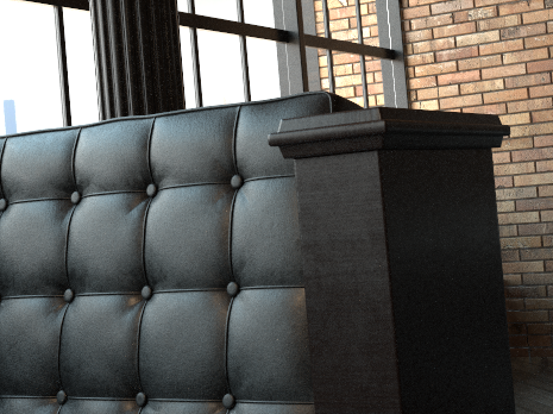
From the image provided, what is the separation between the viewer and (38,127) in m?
3.94

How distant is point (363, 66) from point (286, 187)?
454 cm

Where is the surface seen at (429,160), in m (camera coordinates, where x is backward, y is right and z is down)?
(-1.59, 0.23, -0.07)

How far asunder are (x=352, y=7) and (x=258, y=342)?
4.65m

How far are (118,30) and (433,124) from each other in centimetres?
109

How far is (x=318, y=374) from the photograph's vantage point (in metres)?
1.52

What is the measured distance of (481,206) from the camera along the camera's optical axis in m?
1.75

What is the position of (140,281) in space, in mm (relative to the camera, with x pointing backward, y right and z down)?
(-1808, -226, 124)

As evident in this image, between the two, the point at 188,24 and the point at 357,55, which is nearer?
the point at 188,24

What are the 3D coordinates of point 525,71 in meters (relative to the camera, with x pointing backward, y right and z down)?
(-6.02, 1.45, -0.78)

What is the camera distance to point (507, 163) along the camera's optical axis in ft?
20.1

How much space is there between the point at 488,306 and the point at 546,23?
14.9ft

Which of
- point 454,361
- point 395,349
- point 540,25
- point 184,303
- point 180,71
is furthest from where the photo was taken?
point 540,25

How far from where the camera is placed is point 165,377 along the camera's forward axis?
5.67 feet

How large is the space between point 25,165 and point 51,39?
2.15 m

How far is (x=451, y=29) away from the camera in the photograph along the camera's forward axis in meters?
6.25

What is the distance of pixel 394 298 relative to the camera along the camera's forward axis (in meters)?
1.46

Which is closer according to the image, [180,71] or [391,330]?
[391,330]

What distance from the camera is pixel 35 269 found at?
1.93 meters

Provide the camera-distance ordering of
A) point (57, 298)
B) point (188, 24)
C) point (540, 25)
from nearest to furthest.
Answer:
point (57, 298)
point (188, 24)
point (540, 25)

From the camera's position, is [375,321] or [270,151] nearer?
[375,321]

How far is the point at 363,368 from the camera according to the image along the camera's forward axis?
1480mm

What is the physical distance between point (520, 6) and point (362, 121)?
4.87 meters
